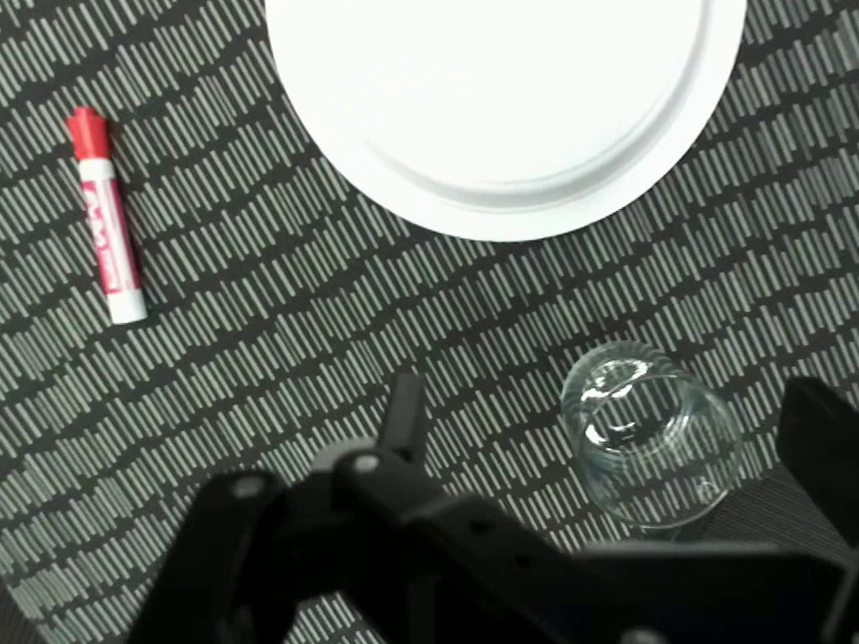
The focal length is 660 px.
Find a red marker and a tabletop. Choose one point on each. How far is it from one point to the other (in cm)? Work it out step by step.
Red marker: at (109, 224), depth ~ 37.1 cm
Tabletop: at (255, 270), depth ~ 39.0 cm
Offset in the image plane ~ 8.0 cm
Depth offset = 39.0 - 37.1 = 1.9 cm
Distance = sqrt(offset in the image plane**2 + depth offset**2) = sqrt(8.0**2 + 1.9**2) = 8.2 cm
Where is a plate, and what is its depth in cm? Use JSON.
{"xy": [507, 98], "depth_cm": 37.1}
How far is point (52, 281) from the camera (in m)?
0.388
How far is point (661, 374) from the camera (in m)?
0.394
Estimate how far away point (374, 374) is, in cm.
40.3
